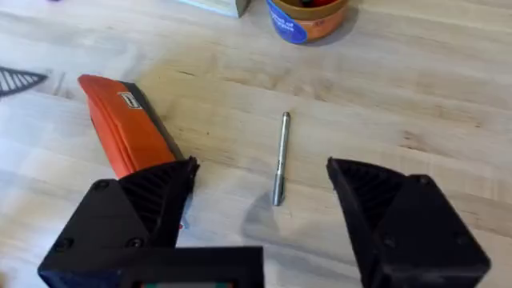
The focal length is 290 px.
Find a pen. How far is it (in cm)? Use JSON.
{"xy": [279, 156], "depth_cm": 43.6}
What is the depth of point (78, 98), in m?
0.493
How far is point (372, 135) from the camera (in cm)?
43.7
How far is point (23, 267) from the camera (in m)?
0.425
